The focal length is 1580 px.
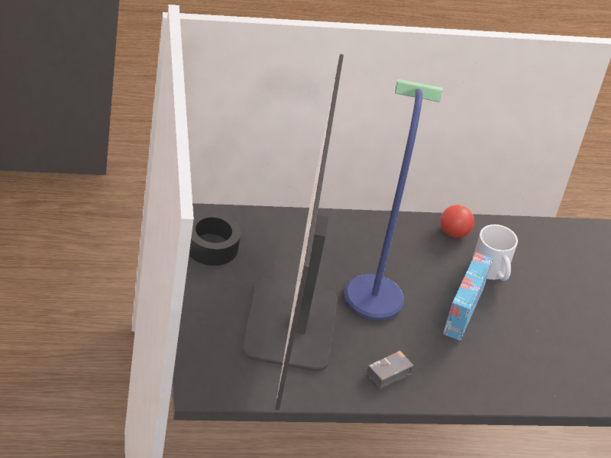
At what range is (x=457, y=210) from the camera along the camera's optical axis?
3.353m

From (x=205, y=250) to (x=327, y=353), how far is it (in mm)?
335

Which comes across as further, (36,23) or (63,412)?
(36,23)

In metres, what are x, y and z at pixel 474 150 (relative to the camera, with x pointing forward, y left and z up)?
(3.794, -0.407, 0.188)

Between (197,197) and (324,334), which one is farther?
(197,197)

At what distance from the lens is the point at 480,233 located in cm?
328.3

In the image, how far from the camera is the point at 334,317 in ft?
10.345

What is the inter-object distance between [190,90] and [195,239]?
1.668ft

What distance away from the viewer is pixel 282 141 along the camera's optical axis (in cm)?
371.4

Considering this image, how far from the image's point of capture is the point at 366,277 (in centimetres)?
323.5

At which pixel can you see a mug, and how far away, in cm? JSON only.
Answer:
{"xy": [498, 249], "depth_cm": 325.5}

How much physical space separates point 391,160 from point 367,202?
14.4 centimetres

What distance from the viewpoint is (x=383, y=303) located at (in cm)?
318.8

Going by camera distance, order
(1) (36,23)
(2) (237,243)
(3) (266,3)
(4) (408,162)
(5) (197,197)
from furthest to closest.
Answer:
(3) (266,3) > (1) (36,23) > (5) (197,197) > (2) (237,243) > (4) (408,162)

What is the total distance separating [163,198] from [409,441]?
130.8cm

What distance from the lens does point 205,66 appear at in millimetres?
3537

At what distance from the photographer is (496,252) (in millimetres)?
3257

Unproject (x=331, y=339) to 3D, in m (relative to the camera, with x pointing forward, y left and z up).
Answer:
(3.106, -0.050, -0.217)
